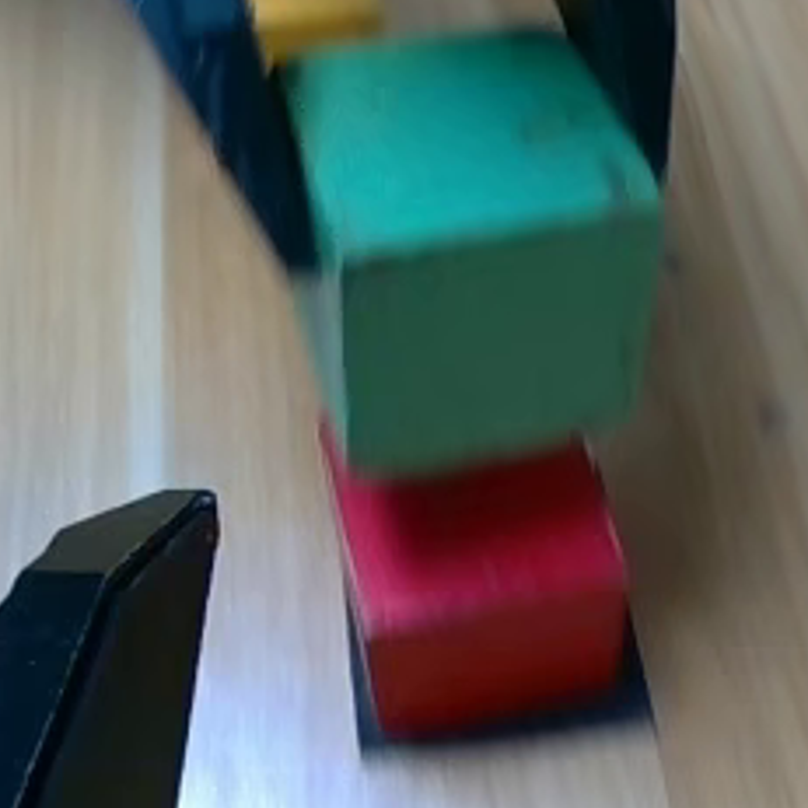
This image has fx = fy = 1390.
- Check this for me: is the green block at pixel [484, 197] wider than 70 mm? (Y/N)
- N
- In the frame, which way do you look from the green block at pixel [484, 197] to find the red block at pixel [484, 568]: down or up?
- down
